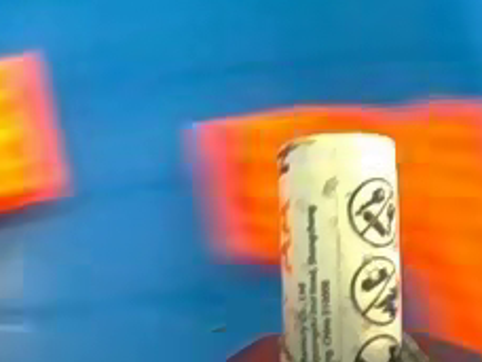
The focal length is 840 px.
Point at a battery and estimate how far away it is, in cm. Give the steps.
Pixel: (339, 346)
Edges: (286, 348), (400, 344)
Apparent size = √((400 - 286)² + (348 - 344)²) = 114 px
Real size ≈ 1.3 cm
Depth = focal length × real size / apparent size = 840 × 1.3 / 114 = 9.6 cm
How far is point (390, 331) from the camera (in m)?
0.09
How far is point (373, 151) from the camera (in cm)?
9.6
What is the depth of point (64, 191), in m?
0.16
